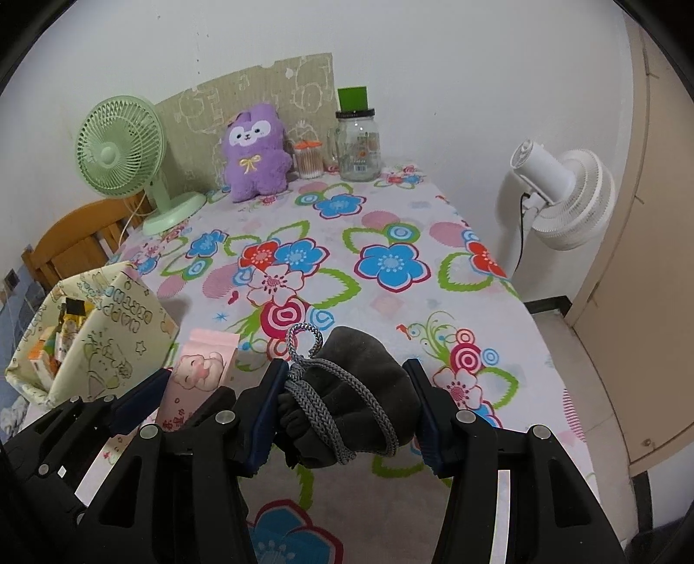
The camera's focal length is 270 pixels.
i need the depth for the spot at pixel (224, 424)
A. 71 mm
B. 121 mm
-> A.
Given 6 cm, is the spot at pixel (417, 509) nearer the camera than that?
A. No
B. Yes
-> A.
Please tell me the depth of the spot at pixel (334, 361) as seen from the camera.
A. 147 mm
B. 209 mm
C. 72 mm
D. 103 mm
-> D.
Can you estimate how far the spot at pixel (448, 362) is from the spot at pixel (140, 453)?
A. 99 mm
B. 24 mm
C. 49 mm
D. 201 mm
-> D.
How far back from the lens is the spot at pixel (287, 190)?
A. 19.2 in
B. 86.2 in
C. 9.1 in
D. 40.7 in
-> A.
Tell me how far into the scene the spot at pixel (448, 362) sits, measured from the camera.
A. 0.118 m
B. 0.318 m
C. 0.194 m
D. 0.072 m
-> C.
